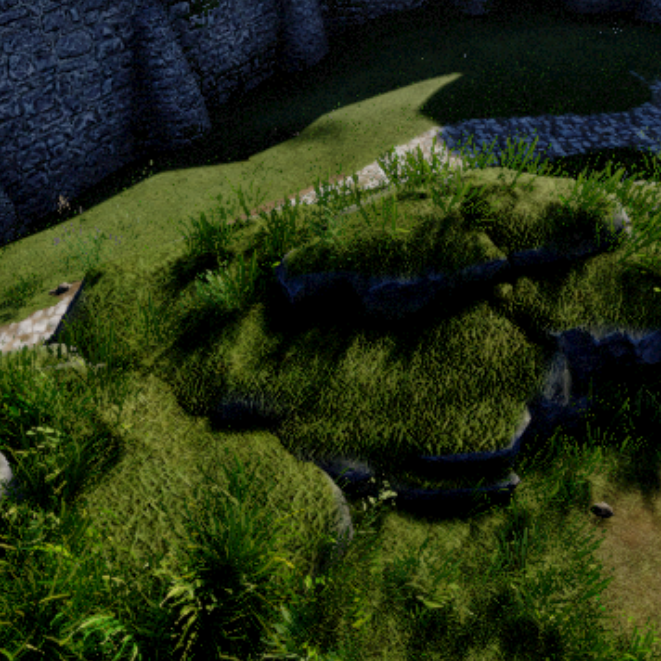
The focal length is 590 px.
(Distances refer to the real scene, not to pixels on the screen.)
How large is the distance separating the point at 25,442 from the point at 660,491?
19.5 feet

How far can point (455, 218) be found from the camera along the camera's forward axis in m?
6.90

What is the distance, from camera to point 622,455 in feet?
21.4

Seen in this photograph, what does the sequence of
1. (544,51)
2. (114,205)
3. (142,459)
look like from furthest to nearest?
(544,51) > (114,205) > (142,459)

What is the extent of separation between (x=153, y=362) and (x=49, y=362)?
1.10 meters

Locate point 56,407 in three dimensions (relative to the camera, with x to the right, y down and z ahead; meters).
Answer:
(-2.69, 0.71, 5.93)

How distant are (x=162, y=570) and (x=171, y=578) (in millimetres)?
262

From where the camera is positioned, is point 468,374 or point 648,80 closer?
point 468,374

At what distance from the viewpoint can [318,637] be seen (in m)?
5.44

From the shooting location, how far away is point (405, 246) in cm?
671

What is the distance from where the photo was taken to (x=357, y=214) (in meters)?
6.93

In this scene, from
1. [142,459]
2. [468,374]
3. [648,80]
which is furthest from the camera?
[648,80]

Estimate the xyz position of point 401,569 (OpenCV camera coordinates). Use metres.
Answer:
(0.61, 2.01, 5.60)

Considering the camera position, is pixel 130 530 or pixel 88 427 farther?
pixel 88 427

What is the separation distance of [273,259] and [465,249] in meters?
2.34

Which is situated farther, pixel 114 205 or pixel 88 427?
pixel 114 205

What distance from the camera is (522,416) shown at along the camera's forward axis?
20.5ft

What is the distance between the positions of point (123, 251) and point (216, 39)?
11.9m

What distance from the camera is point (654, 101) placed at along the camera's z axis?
19.8 m

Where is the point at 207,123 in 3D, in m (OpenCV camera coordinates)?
(-4.94, -8.28, 22.49)

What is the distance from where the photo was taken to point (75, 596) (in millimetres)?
4786

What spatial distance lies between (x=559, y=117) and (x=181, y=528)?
61.5ft

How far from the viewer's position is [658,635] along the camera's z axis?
5.47 metres
